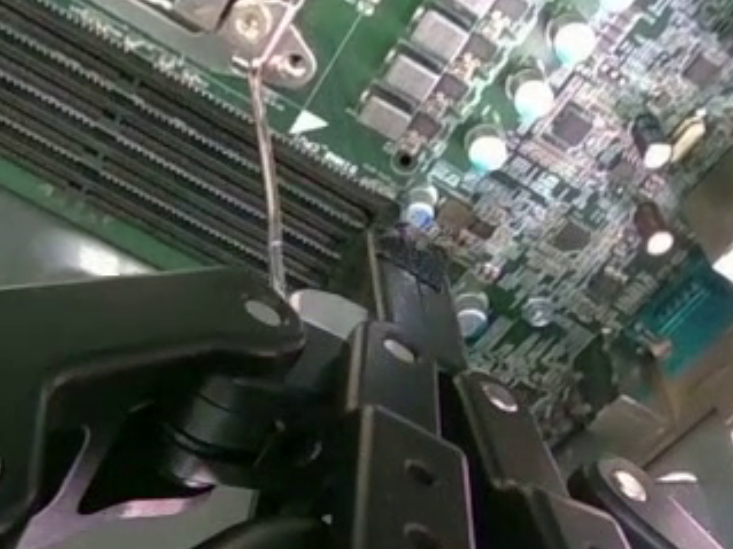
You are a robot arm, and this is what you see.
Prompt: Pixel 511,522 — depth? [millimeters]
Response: 99

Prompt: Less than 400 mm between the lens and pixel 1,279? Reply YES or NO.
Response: YES

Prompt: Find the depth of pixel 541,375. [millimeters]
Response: 239

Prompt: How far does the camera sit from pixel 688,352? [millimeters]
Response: 220

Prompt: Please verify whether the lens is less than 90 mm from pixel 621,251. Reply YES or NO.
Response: NO

